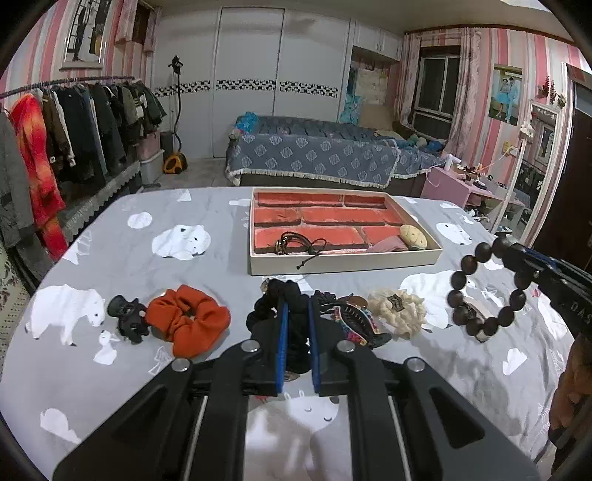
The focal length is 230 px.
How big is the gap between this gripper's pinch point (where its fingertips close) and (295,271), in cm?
18.9

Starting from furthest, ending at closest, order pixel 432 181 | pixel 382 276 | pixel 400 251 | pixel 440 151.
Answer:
pixel 440 151 > pixel 432 181 > pixel 400 251 > pixel 382 276

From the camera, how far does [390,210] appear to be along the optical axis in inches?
20.29

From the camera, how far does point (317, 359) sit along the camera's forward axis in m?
0.071

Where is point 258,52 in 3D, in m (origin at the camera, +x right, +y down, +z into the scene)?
(-0.544, -2.731, 2.384)

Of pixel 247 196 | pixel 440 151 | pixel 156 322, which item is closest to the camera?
pixel 156 322

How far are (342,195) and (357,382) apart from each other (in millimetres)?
501

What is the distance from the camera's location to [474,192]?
137.5cm

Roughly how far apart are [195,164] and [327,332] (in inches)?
138.21

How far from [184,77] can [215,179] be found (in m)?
1.771

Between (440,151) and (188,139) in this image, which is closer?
(440,151)

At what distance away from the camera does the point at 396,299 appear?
0.880 ft

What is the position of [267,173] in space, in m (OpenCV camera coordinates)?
(-0.202, -0.484, 1.528)

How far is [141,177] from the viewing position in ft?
7.209

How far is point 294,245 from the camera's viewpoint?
0.378 m

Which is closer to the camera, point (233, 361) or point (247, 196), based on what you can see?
point (233, 361)

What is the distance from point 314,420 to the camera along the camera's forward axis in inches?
6.29

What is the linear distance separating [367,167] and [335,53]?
2.446 m

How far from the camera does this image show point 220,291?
0.281 metres

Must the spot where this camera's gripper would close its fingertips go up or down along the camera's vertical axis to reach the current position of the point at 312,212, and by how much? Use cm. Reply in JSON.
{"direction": "up", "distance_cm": 9.9}

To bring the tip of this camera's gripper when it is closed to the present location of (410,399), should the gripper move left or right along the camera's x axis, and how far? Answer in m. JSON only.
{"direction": "right", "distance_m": 0.034}

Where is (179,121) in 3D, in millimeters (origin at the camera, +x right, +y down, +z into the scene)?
(-1760, -1823, 2742)

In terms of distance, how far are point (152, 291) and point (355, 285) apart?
0.936 ft

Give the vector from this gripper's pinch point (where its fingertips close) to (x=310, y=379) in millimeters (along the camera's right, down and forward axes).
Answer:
(15, 100, 65)

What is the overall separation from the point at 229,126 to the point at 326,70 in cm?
171.1

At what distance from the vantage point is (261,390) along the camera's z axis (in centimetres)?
6.2

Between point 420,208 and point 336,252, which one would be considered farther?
point 420,208
